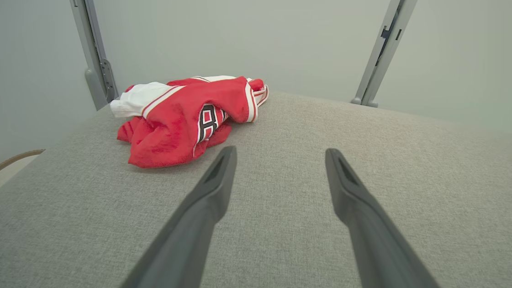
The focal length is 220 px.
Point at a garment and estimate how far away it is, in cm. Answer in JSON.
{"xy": [181, 109], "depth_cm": 26.0}
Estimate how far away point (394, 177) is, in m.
0.296
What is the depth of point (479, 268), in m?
0.215
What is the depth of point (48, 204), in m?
0.209
